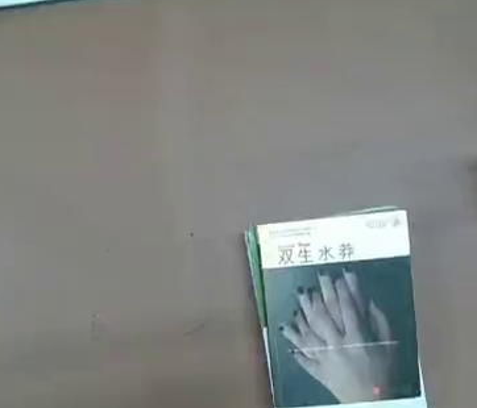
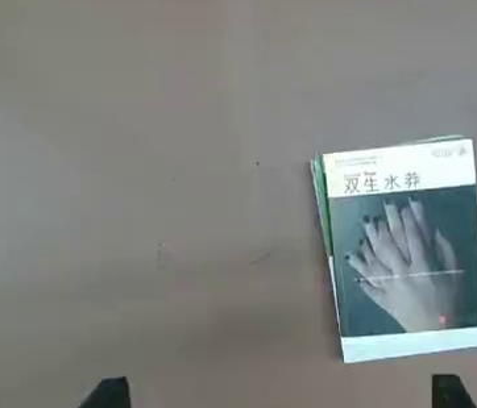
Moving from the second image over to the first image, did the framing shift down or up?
Up.
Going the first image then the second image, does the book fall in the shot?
No.
